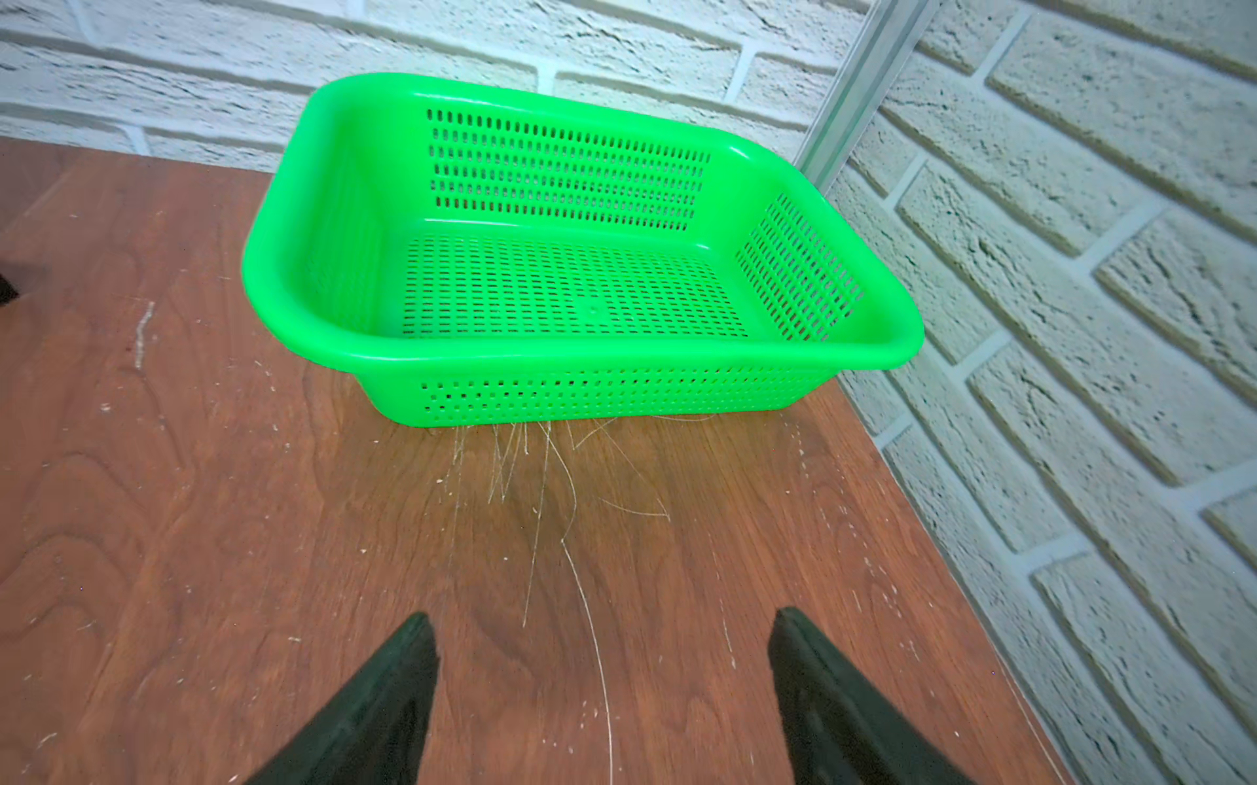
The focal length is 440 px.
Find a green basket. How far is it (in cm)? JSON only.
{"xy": [578, 361], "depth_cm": 20.6}
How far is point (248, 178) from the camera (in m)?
0.365
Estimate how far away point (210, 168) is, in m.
0.362
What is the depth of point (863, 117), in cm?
42.3
